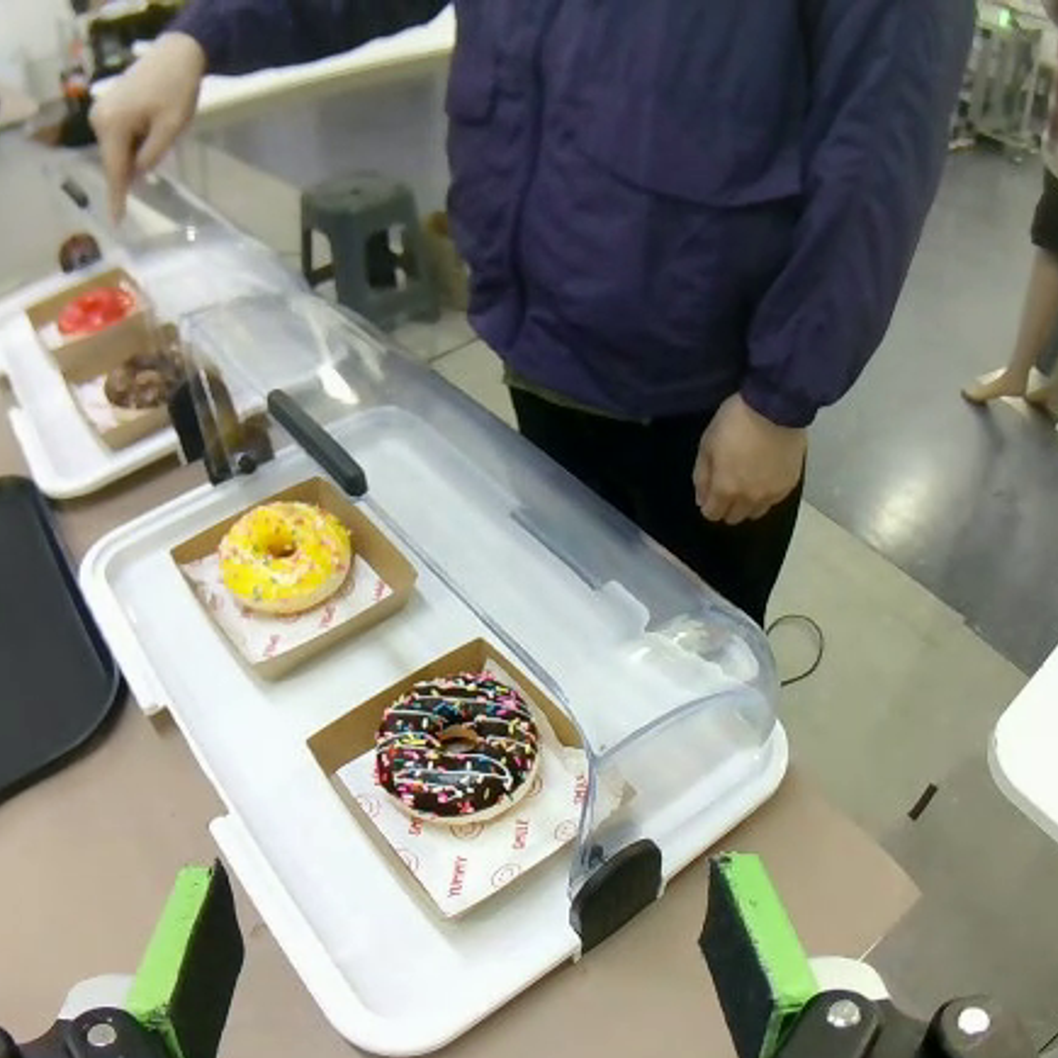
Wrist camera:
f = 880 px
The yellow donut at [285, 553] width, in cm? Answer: 9.4cm
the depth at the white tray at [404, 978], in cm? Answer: 42.9cm
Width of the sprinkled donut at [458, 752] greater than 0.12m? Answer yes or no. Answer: no
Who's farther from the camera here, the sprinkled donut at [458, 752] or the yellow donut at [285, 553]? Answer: the yellow donut
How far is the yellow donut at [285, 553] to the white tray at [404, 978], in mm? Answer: 314mm
